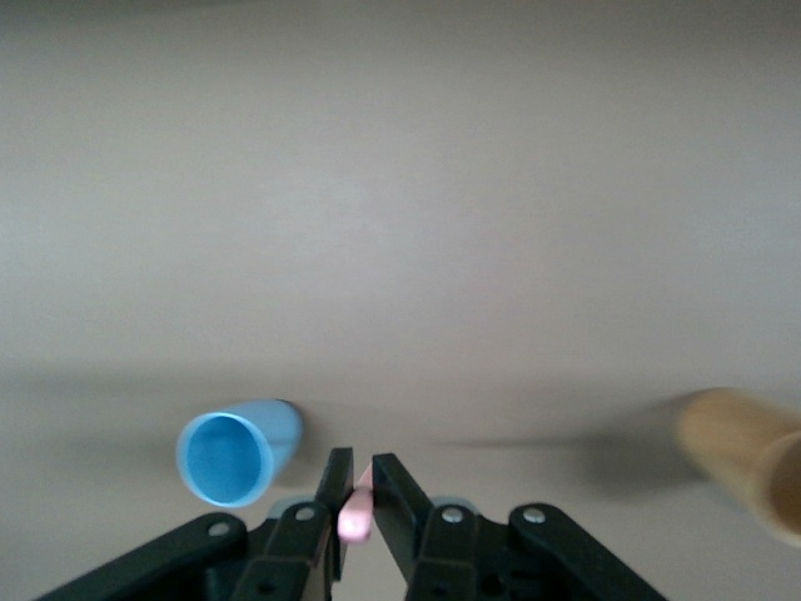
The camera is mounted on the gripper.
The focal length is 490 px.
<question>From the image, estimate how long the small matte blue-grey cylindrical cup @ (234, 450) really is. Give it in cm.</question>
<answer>~11.4cm</answer>
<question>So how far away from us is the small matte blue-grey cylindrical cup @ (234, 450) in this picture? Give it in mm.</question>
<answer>~450mm</answer>
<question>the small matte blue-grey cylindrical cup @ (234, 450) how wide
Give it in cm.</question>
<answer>~8.0cm</answer>
